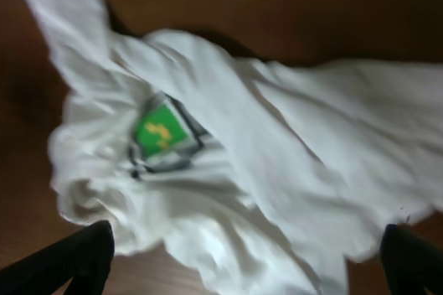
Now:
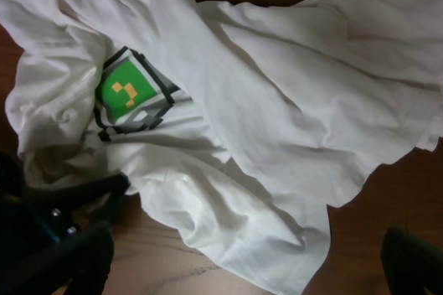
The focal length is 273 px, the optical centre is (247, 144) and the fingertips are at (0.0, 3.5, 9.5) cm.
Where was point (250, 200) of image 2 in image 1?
[271, 247]
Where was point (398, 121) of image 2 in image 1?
[414, 180]
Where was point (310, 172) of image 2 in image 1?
[329, 222]
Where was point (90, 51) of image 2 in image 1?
[133, 96]
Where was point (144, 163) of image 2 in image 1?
[172, 205]
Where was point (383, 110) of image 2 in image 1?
[400, 169]
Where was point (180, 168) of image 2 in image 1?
[206, 212]
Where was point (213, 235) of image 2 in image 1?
[233, 278]
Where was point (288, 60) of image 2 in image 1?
[315, 118]
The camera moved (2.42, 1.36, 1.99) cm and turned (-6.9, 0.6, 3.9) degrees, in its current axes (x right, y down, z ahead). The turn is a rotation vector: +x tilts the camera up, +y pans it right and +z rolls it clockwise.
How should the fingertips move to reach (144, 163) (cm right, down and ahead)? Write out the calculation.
Same point in image 1: (172, 205)
Lens distortion: small
Corrected for the turn = (172, 205) rotated by (6.9, -0.6, -3.9) degrees = (174, 176)
Parallax in x = 174 − 144 = 30 px
Pixels from centre = 174 − 247 = -73 px
Depth = (focal length × move right − pixels from centre × move ahead) ÷ parallax = (273 × 2.42 − (-73) × 1.99) ÷ 30 = (660.66 − (-145.27)) ÷ 30 = 805.93 ÷ 30 = 26.9 cm
Right of the camera = (x − centre x) × depth ÷ focal length = (144 − 247) × 26.9 ÷ 273 = -10.1 cm
Down from the camera = (y − centre y) × depth ÷ focal length = (163 − 144) × 26.9 ÷ 273 = 1.9 cm
Offset = (right, down, depth) − fingertips = (-10.1, 1.9, 26.9) − (0.0, 3.5, 9.5) = (-10.1, -1.6, 17.4) cm
Would closing now pinch that exact spot? no
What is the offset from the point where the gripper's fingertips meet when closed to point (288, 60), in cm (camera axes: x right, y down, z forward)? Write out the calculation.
Same point in image 1: (315, 118)
Lens distortion: small
Corrected for the turn = (315, 118) rotated by (6.9, -0.6, -3.9) degrees = (310, 80)
Parallax in x = 310 − 288 = 22 px
Pixels from centre = 310 − 247 = 63 px
Depth = (focal length × move right − pixels from centre × move ahead) ÷ parallax = (273 × 2.42 − 63 × 1.99) ÷ 22 = (660.66 − 125.37) ÷ 22 = 535.29 ÷ 22 = 24.3 cm
Right of the camera = (x − centre x) × depth ÷ focal length = (288 − 247) × 24.3 ÷ 273 = 3.6 cm
Down from the camera = (y − centre y) × depth ÷ focal length = (60 − 144) × 24.3 ÷ 273 = -7.5 cm
Offset = (right, down, depth) − fingertips = (3.6, -7.5, 24.3) − (0.0, 3.5, 9.5) = (3.6, -11.0, 14.8) cm
Would closing now pinch that exact spot? no
